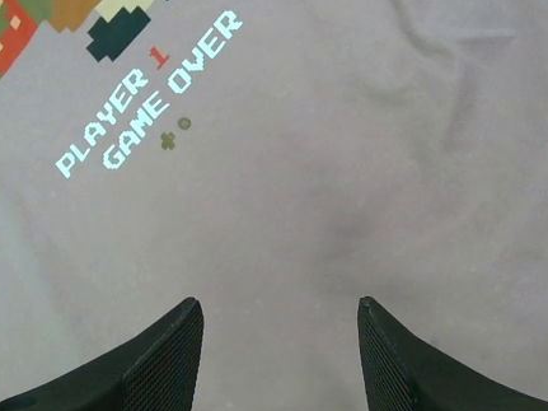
The spot at pixel 370,359 vs the spot at pixel 335,261: is the first one farther from the camera?
=> Nope
the depth at the spot at pixel 9,393?
=> 31.1 cm
nearer the camera? the spot at pixel 411,261 or the spot at pixel 388,382
=> The spot at pixel 388,382
distance from camera to the spot at pixel 527,223?
=> 23.7 cm
Is the spot at pixel 403,281 less than 50 cm out from the lens?
=> Yep
The spot at pixel 370,359 to the spot at pixel 527,223, how far?
=> 15.3 cm
